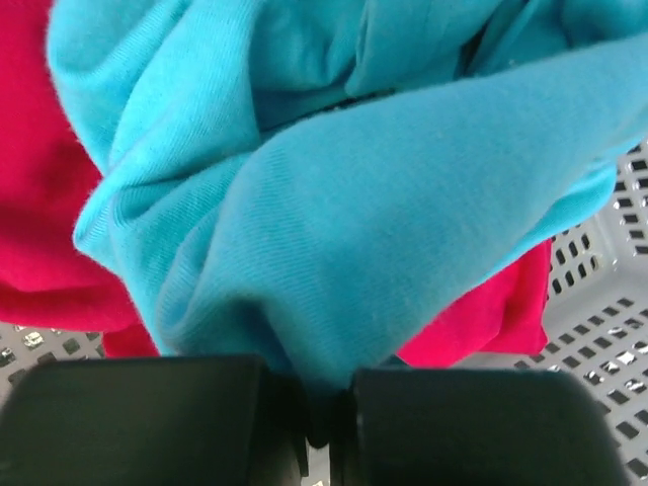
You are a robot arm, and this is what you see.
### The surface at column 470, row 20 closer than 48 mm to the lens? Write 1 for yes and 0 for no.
0

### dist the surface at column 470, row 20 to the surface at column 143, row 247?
roughly 96 mm

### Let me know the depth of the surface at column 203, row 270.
roughly 73 mm

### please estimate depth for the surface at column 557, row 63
roughly 81 mm

